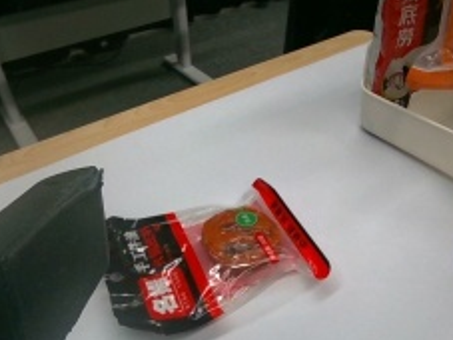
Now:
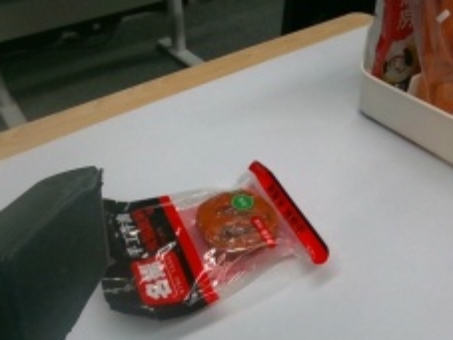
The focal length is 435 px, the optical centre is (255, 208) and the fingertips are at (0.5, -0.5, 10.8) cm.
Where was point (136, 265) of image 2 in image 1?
[144, 280]
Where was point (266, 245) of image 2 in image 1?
[269, 260]
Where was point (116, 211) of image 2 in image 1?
[124, 227]
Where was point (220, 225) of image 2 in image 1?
[225, 241]
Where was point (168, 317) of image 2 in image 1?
[175, 331]
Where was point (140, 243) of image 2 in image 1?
[147, 259]
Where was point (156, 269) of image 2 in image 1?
[162, 285]
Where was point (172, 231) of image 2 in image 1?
[178, 247]
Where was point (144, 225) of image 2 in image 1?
[151, 241]
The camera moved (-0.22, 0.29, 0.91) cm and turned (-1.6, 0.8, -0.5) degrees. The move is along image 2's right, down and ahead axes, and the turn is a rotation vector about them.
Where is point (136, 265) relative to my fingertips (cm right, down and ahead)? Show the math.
In image 1: (144, 280)
Lens distortion: small
Corrected for the turn = (144, 280) rotated by (1.6, -0.8, 0.5) degrees = (137, 267)
Shift in y = 267 - 265 = 2 px, too small to triangulate
Depth by eye ≈ 29.6 cm
Right of the camera = (x - centre x) * depth / focal length = (136 - 255) * 29.6 / 435 = -8.1 cm
Down from the camera = (y - centre y) * depth / focal length = (265 - 208) * 29.6 / 435 = 3.9 cm
Offset = (right, down, depth) - fingertips = (-8.1, 3.9, 29.6) - (0.5, -0.5, 10.8) = (-8.6, 4.4, 18.8) cm
If I closed now, would that point be between the fingertips? no
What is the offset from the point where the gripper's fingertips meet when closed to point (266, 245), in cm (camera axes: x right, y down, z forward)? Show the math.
In image 1: (269, 260)
Lens distortion: small
Corrected for the turn = (269, 260) rotated by (1.6, -0.8, 0.5) degrees = (262, 248)
Shift in x = 262 - 266 = -4 px, too small to triangulate
Depth by eye ≈ 30.4 cm
Right of the camera = (x - centre x) * depth / focal length = (266 - 255) * 30.4 / 435 = 0.8 cm
Down from the camera = (y - centre y) * depth / focal length = (245 - 208) * 30.4 / 435 = 2.6 cm
Offset = (right, down, depth) - fingertips = (0.8, 2.6, 30.4) - (0.5, -0.5, 10.8) = (0.3, 3.1, 19.6) cm
If I closed now, would that point be between the fingertips? no
